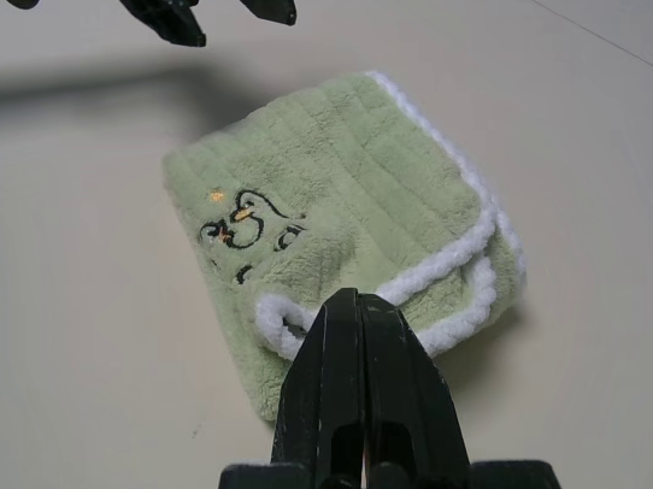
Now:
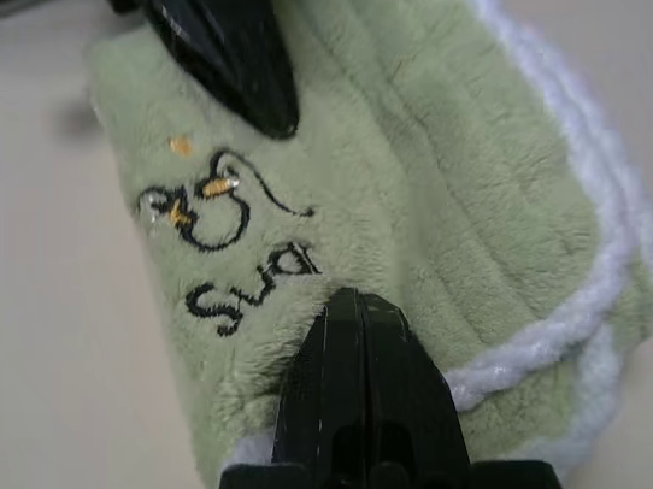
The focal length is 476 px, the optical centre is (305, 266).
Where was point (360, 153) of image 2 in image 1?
[331, 192]
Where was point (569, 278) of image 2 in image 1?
[446, 241]
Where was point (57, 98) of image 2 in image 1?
[139, 179]
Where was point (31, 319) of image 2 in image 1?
[131, 303]
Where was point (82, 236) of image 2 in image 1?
[160, 257]
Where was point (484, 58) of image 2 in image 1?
[397, 135]
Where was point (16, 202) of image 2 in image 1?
[117, 239]
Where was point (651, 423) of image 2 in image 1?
[535, 353]
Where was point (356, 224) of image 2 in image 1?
[329, 228]
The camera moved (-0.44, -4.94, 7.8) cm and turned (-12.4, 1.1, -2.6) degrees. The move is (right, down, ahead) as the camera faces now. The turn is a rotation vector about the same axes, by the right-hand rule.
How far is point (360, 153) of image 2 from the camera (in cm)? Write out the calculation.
Match in image 1: (331, 192)
Lens distortion: small
With the camera's turn undone = (331, 192) rotated by (12.4, -1.1, 2.6) degrees = (329, 82)
Shift in y = 82 - 153 = -71 px
Pixels from centre = 82 - 266 = -184 px
Depth = (focal length × move down - pixels from centre × move ahead) / shift = (476 × (-4.94) - (-184) × 7.8) / (-71) = (-2351.44 - (-1435.2)) / (-71) = -916.24 / (-71) = 12.9 cm
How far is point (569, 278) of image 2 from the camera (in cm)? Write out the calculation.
Match in image 1: (446, 241)
Lens distortion: small
With the camera's turn undone = (446, 241) rotated by (12.4, -1.1, 2.6) degrees = (444, 142)
Shift in y = 142 - 278 = -136 px
Pixels from centre = 142 - 266 = -124 px
Depth = (focal length × move down - pixels from centre × move ahead) / shift = (476 × (-4.94) - (-124) × 7.8) / (-136) = (-2351.44 - (-967.2)) / (-136) = -1384.24 / (-136) = 10.2 cm
